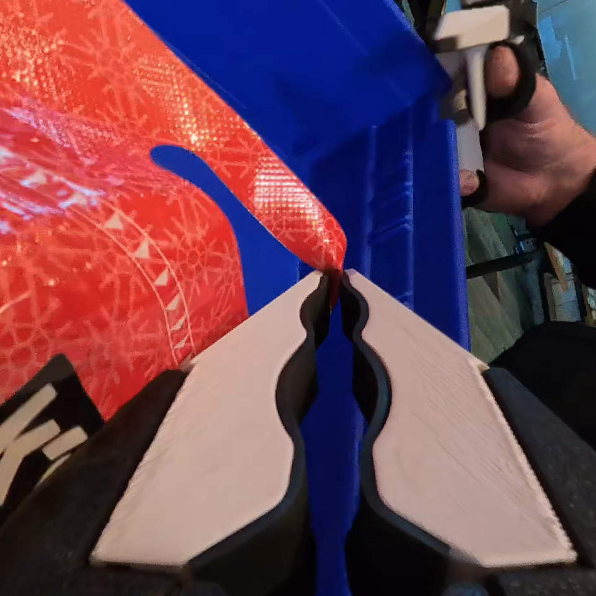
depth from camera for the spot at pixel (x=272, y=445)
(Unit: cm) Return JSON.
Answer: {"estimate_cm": 7.8}
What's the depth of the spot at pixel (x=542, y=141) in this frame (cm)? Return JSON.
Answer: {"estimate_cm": 31.8}
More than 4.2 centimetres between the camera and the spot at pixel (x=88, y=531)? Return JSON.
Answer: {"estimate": true}
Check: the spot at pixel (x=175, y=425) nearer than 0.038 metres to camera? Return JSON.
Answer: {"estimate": false}
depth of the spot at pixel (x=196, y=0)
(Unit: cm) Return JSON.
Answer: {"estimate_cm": 25.1}
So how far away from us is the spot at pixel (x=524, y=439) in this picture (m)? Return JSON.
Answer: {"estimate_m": 0.076}
